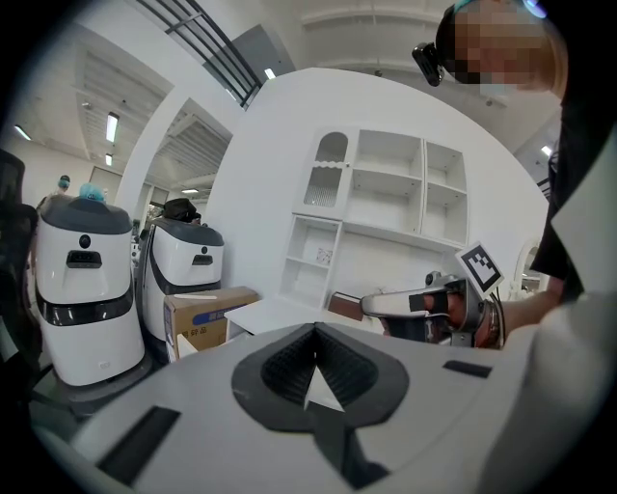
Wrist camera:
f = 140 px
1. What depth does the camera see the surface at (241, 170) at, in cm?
That's 135.3 cm.
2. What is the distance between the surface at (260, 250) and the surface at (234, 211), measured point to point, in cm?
Best guess: 52.5 cm.
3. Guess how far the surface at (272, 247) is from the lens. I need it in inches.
44.8 in, roughly.
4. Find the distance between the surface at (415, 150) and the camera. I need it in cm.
Depth: 73.9 cm.
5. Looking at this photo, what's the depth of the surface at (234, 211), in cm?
I'd say 131.6 cm.
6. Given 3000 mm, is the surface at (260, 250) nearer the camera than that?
Yes
